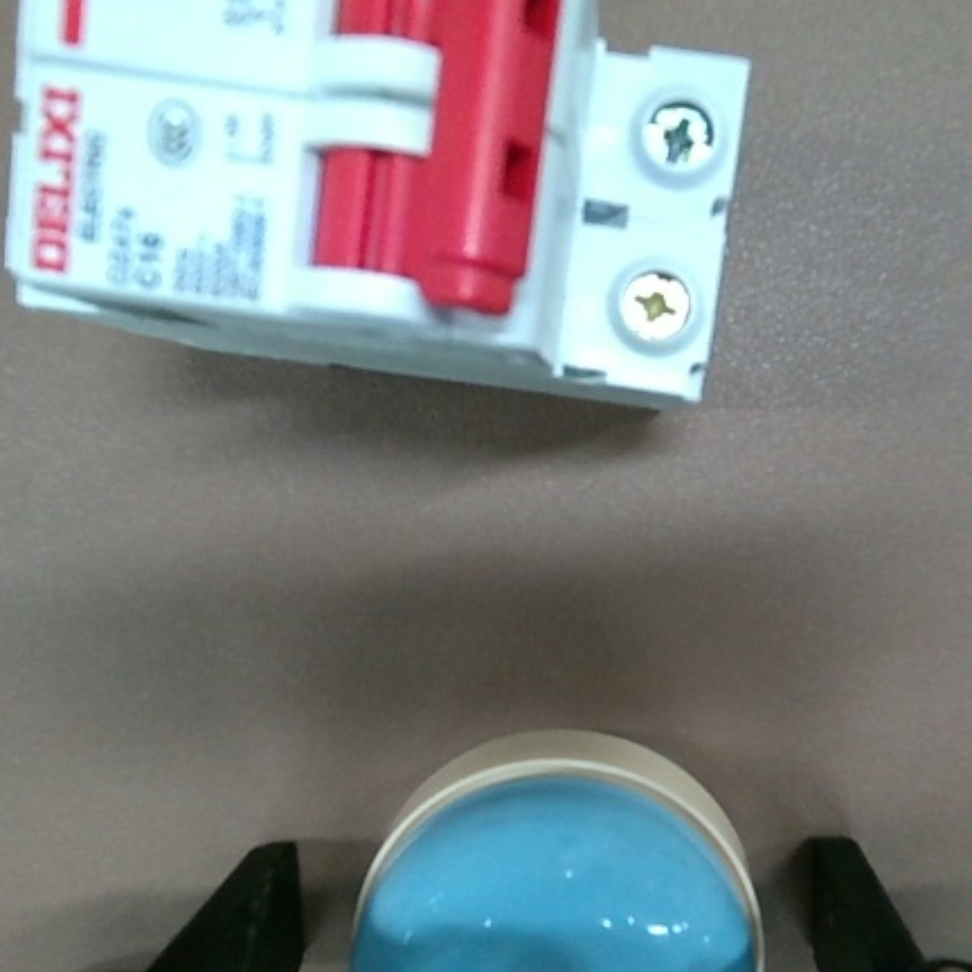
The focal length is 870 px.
How much do the fingers need to go left or right to get in line with the blue bell at pixel <556, 932>, in millimeters? Tell me briefly. -> Roughly 3mm to the right.
How far to the left or right of where the gripper is pointing is the circuit breaker at pixel <372, 190>, in millimeters? Tell me briefly. -> Approximately 9mm to the left.
How far does the camera sit from the blue bell at pixel <556, 932>, in millimeters? Tell me briefly. -> Close to 111mm.
